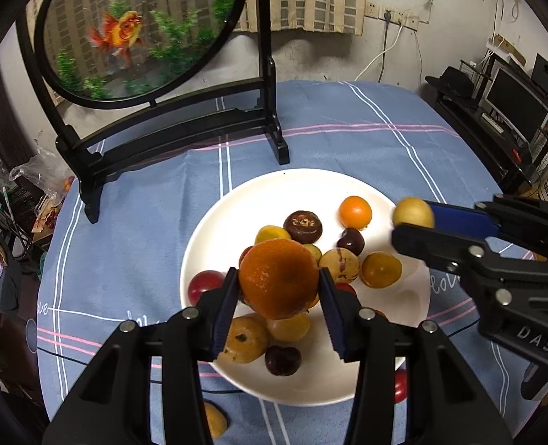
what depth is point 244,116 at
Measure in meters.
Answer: It's 0.312 m away.
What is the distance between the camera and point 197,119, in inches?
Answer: Estimated at 11.5 in.
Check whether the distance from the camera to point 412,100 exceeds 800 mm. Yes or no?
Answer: no
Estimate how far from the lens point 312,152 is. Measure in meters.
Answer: It's roughly 0.321 m from the lens.
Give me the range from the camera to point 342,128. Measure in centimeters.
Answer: Somewhere near 34.2 cm.
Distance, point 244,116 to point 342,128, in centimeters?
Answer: Just about 16.9 cm.
